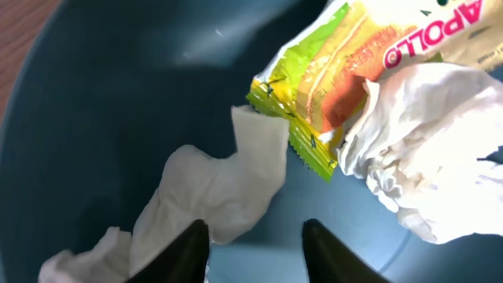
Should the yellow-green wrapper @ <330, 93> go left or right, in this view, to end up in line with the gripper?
left
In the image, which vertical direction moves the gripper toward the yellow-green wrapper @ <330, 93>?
up
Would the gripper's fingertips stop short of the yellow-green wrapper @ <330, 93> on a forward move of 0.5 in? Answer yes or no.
yes
